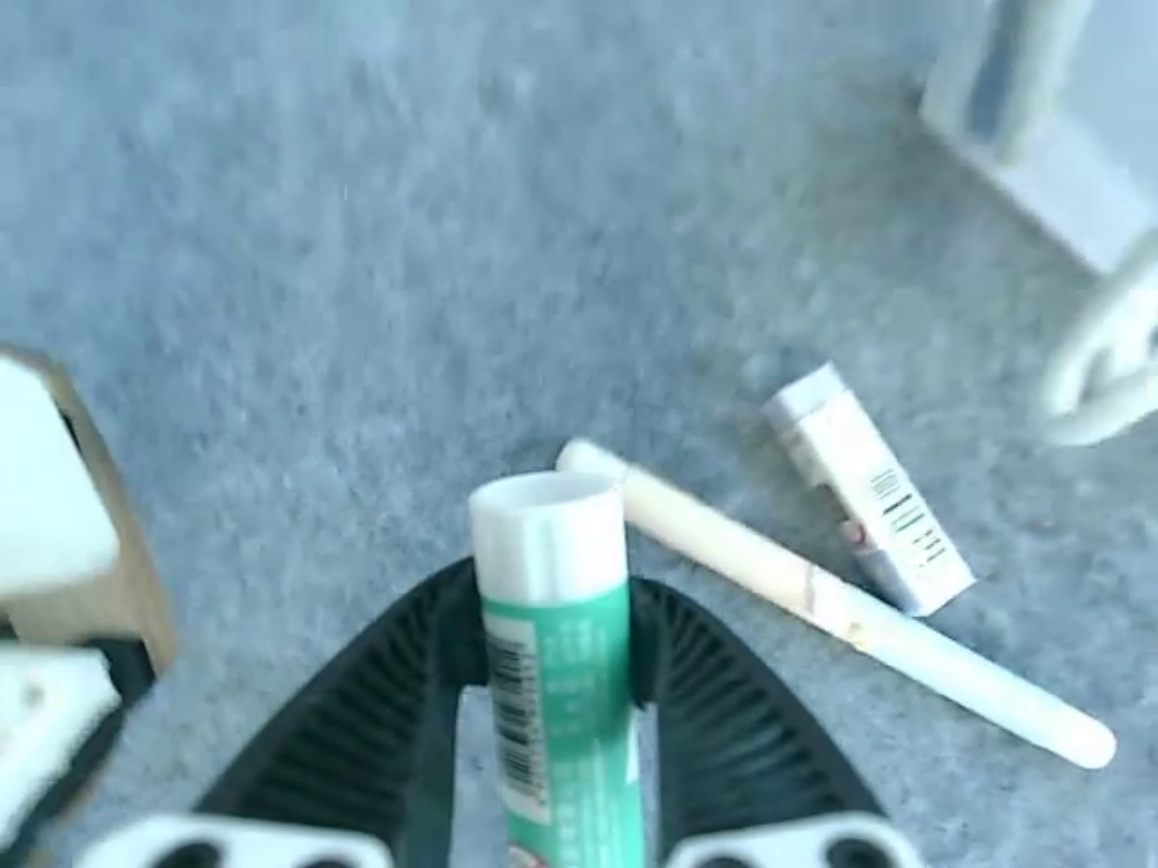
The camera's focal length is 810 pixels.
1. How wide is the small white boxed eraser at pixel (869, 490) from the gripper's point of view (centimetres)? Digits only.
1.7
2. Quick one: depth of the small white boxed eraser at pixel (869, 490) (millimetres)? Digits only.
183
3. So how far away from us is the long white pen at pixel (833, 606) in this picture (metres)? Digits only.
0.183
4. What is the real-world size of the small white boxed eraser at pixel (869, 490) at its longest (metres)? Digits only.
0.059
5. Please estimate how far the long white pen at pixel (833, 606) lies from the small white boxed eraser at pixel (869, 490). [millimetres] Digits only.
27
